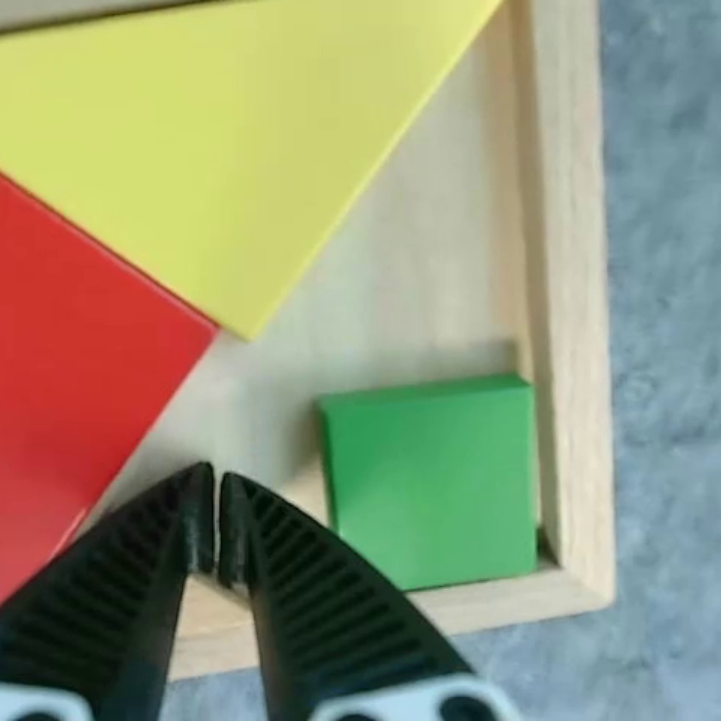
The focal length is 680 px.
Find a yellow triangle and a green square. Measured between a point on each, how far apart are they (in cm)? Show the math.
Yellow triangle: pixel (200, 134), depth: about 10.0 cm
Green square: pixel (431, 476), depth: about 11.4 cm
Difference across the image: about 6.5 cm
Depth difference = 11.4 - 10.0 = 1.4 cm
Straight-line distance = sqrt(difference across the image^2 + depth difference^2) = sqrt(6.5^2 + 1.4^2) = 6.6 cm
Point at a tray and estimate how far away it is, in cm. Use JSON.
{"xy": [571, 301], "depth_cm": 11.0}
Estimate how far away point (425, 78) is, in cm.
10.0
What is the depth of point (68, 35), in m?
0.096
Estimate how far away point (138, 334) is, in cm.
10.6
